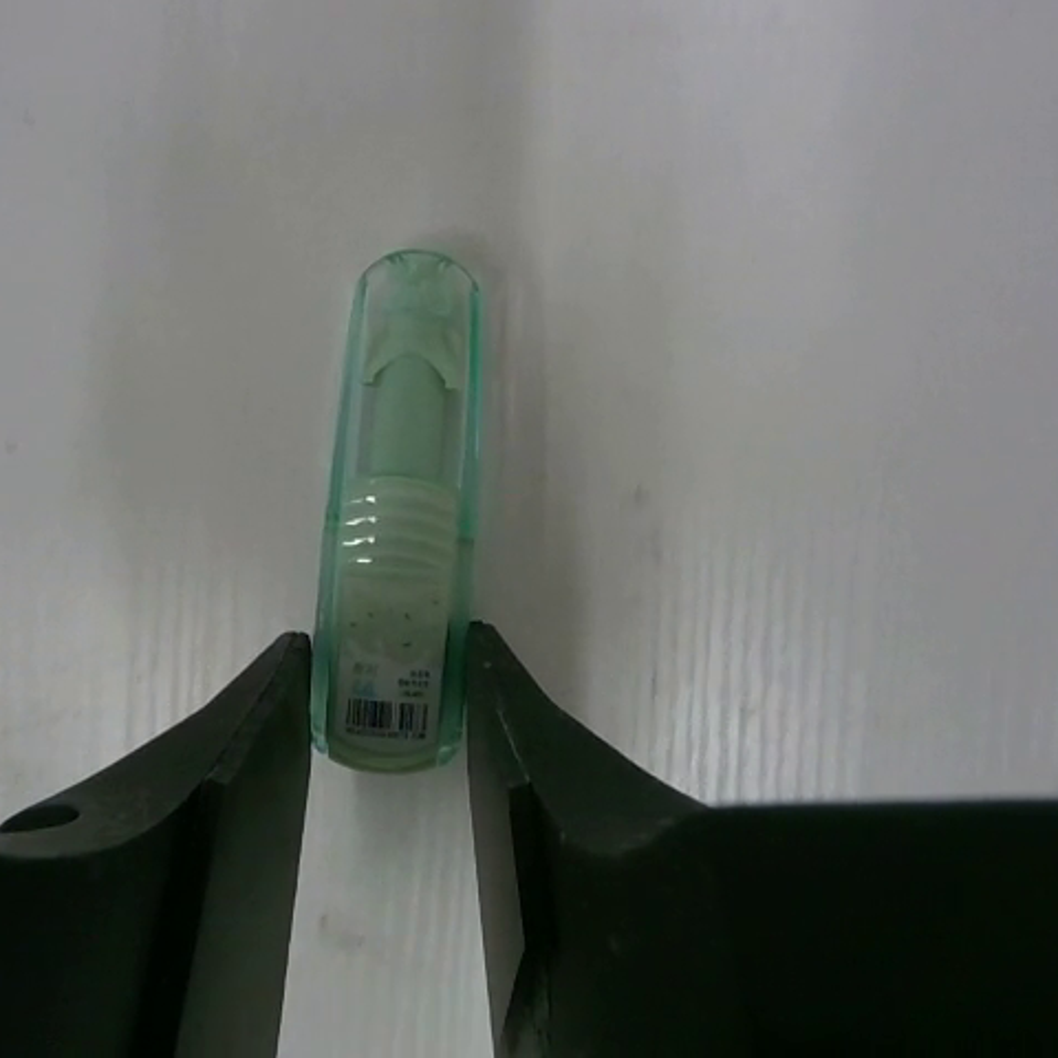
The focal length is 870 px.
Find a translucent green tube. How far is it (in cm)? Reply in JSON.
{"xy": [400, 527], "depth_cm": 13.5}
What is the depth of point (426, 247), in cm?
14.5
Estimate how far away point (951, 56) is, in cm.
13.1
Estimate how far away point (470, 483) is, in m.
0.144
